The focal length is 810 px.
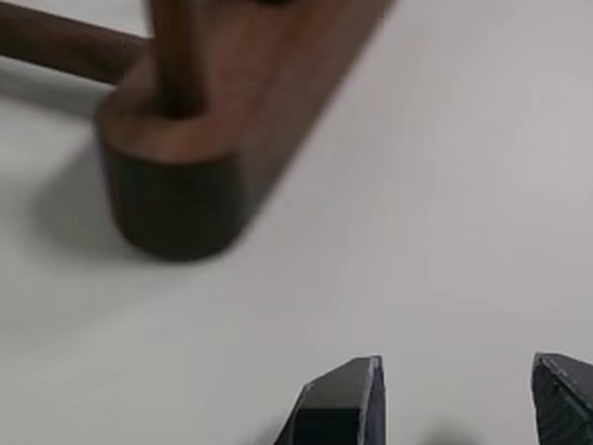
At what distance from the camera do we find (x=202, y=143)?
4.89 inches

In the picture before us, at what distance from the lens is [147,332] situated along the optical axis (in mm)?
123

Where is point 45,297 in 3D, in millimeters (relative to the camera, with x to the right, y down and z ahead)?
(-38, 12, 128)

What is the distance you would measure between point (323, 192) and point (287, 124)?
14mm

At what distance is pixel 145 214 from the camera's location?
0.129m

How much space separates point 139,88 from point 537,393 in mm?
78

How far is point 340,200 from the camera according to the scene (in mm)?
148

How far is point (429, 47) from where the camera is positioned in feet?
0.613

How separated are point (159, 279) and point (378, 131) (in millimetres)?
57

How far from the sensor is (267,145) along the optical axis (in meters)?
0.136

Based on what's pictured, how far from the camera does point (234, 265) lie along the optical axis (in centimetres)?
13.4

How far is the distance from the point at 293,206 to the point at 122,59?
0.131 feet

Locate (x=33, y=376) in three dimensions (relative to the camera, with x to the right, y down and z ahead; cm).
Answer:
(-3.7, 2.2, 11.7)

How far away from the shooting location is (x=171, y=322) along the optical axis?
0.410 feet

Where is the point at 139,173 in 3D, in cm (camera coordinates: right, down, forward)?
(-2.3, -0.7, 12.4)

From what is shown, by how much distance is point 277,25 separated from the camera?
0.150m
